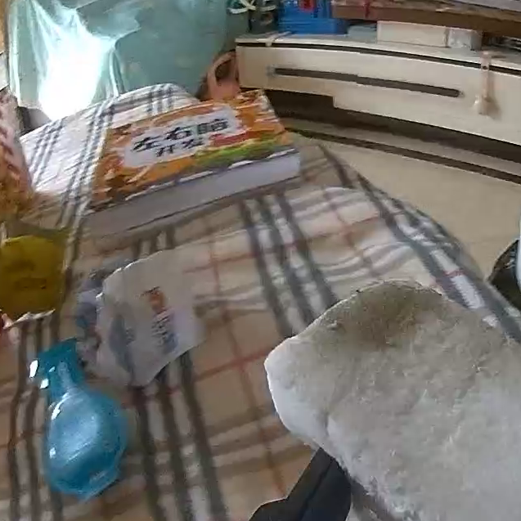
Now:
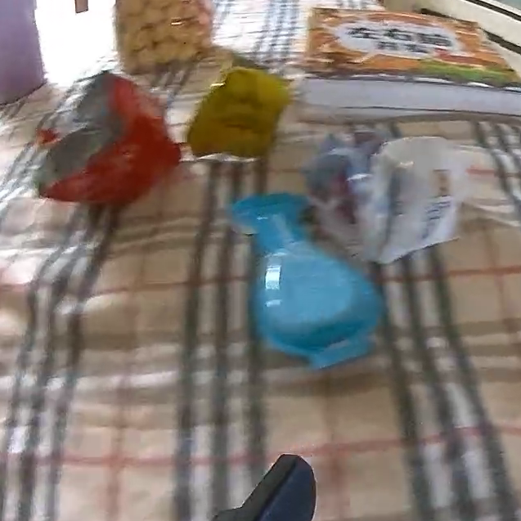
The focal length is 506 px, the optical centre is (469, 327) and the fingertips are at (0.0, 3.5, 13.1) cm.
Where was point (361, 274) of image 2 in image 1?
[117, 404]
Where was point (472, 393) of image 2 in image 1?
[213, 493]
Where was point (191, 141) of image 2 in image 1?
[3, 309]
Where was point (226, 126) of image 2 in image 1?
[17, 290]
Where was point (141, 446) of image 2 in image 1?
out of view
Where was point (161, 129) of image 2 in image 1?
out of view
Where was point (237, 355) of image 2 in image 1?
[44, 499]
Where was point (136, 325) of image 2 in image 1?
out of view
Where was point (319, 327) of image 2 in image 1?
[82, 465]
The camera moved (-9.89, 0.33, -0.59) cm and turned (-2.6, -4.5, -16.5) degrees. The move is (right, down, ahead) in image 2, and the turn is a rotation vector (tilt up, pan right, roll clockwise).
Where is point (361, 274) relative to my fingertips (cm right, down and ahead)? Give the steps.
Same point in image 1: (117, 404)
Lens distortion: too large to triangulate
Depth ≈ 19.3 cm
Right of the camera = (x − centre x) × depth ÷ focal length = (361 − 469) × 19.3 ÷ 506 = -4.1 cm
Down from the camera = (y − centre y) × depth ÷ focal length = (274 − 327) × 19.3 ÷ 506 = -2.0 cm
Offset = (right, down, depth) − fingertips = (-4.1, -2.0, 19.3) − (0.0, 3.5, 13.1) = (-4.1, -5.5, 6.2) cm
Between the fingers? no
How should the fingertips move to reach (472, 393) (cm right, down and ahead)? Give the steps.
Same point in image 1: (213, 493)
Lens distortion: too large to triangulate
Depth ≈ 18.6 cm
Right of the camera = (x − centre x) × depth ÷ focal length = (472 − 469) × 18.6 ÷ 506 = 0.1 cm
Down from the camera = (y − centre y) × depth ÷ focal length = (393 − 327) × 18.6 ÷ 506 = 2.4 cm
Offset = (right, down, depth) − fingertips = (0.1, 2.4, 18.6) − (0.0, 3.5, 13.1) = (0.1, -1.1, 5.5) cm
Between the fingers? no
